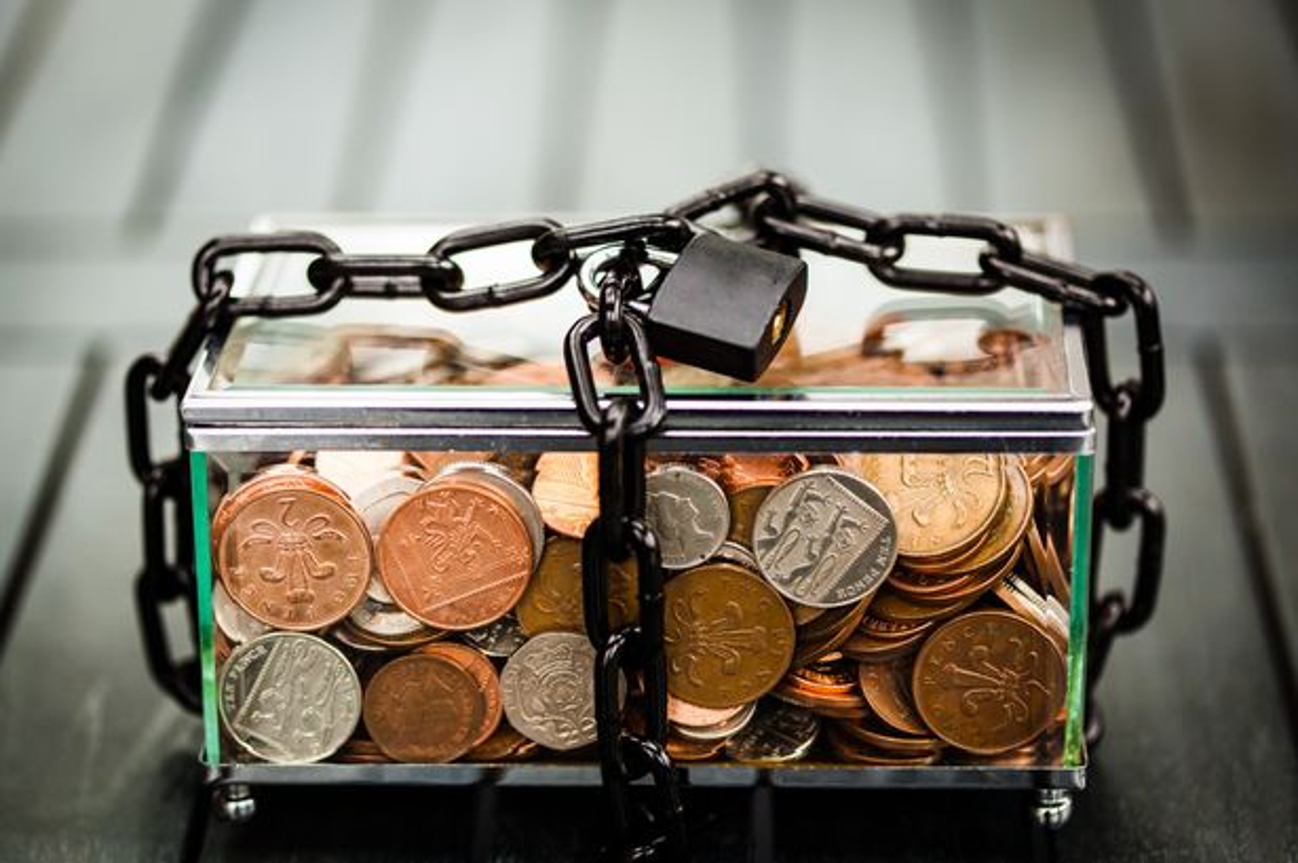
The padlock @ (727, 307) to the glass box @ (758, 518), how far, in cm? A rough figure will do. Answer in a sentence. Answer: The padlock @ (727, 307) and the glass box @ (758, 518) sit about 4 cm from each other.
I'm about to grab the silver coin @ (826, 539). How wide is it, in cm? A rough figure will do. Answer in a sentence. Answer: The real-world width of the silver coin @ (826, 539) is close to 2 cm.
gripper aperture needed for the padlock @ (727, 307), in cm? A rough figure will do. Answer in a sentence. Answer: The span of the padlock @ (727, 307) from edge to edge is 3 cm.
